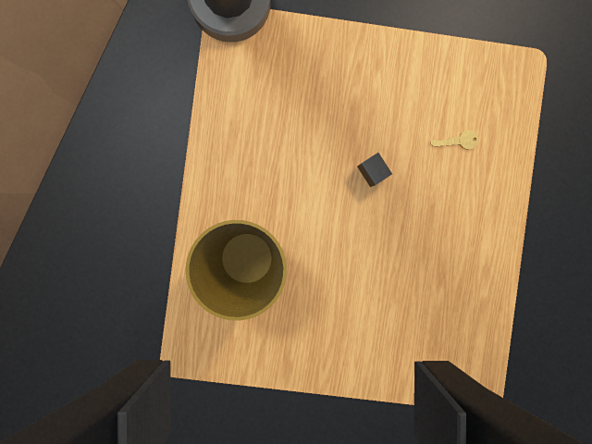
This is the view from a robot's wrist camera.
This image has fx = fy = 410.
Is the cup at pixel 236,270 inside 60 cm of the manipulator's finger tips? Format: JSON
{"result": true}
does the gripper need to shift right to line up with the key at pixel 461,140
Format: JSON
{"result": true}
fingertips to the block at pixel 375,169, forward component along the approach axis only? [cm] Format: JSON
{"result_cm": 33.5}
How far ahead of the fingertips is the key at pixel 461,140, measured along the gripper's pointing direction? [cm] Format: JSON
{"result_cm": 36.3}
